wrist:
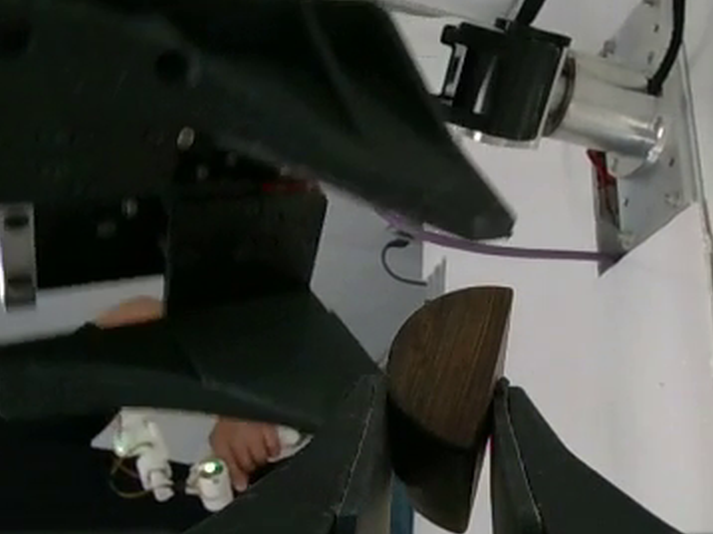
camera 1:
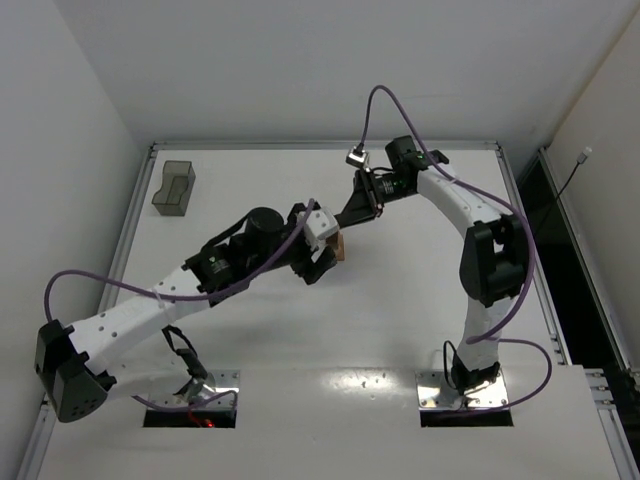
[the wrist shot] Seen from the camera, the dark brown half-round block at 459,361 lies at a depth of 130 mm.
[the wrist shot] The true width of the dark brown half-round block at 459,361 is 18 mm.
